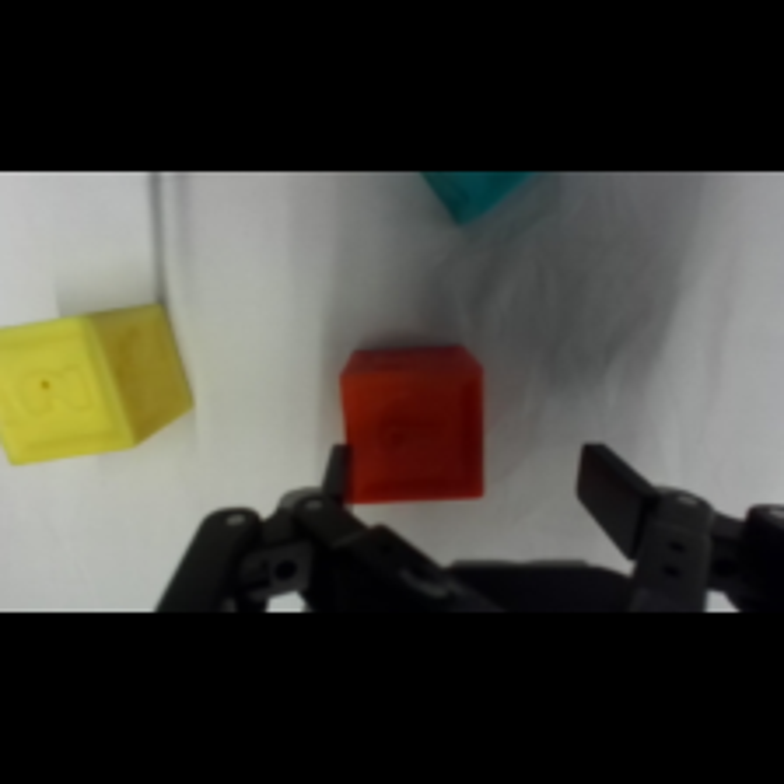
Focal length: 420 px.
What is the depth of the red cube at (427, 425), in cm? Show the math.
Actual span ≈ 5.4 cm
Edge pixels: (344, 425), (481, 425)
Apparent span = 481 - 344 = 137 px
Distance = focal length × actual span / apparent span = 420 × 5.4 / 137 = 16.6 cm
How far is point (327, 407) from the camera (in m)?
0.22
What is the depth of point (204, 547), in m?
0.09
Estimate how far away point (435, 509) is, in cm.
23.5
